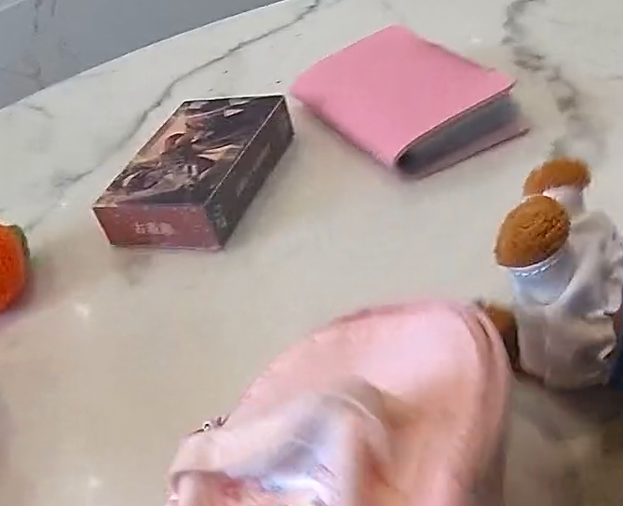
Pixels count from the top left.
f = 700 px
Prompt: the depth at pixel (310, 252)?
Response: 26.8 centimetres

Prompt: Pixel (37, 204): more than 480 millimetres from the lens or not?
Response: no

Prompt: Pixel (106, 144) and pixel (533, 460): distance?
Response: 29.7 centimetres

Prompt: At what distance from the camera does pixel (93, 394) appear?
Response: 23.4 centimetres

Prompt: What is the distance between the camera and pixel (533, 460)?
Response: 17.8 centimetres

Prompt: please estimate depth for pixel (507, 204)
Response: 26.6 centimetres

